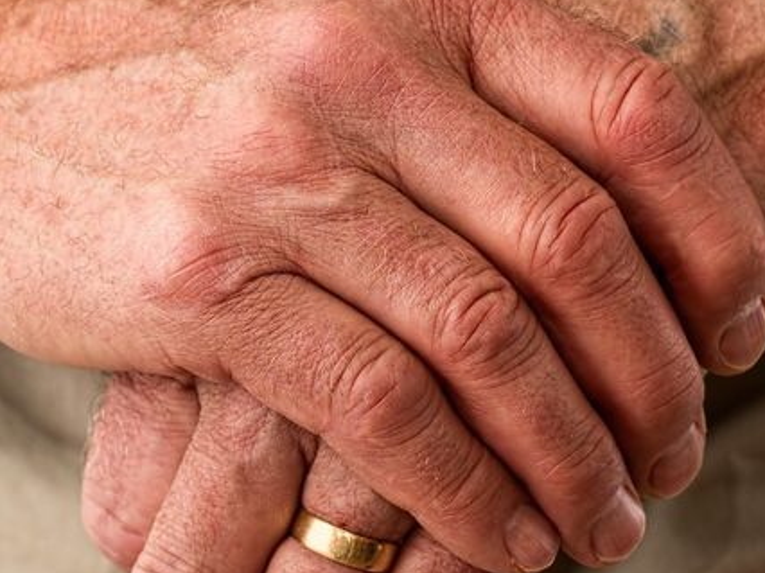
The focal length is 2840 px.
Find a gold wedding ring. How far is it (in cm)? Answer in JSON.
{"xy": [342, 545], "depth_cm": 54.4}
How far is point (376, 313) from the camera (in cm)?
52.3
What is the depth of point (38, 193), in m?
0.546
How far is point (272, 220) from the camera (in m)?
0.522
